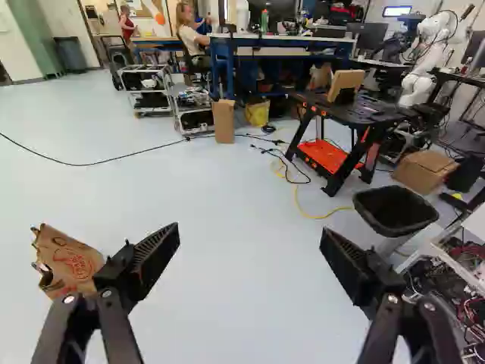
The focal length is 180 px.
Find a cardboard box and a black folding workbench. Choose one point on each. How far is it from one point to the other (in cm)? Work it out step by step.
Cardboard box: at (223, 122), depth ≈ 215.6 cm
Black folding workbench: at (350, 113), depth ≈ 130.4 cm
Gap across the image ≈ 106.2 cm
Depth gap = 215.6 - 130.4 = 85.2 cm
Distance = sqrt(gap across the image^2 + depth gap^2) = sqrt(106.2^2 + 85.2^2) = 136.2 cm
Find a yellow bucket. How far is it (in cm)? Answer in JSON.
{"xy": [258, 111], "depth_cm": 256.9}
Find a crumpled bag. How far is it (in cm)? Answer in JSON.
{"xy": [70, 265], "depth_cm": 82.7}
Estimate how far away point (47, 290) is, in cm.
69.0
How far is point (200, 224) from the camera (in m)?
1.307
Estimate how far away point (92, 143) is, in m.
2.206
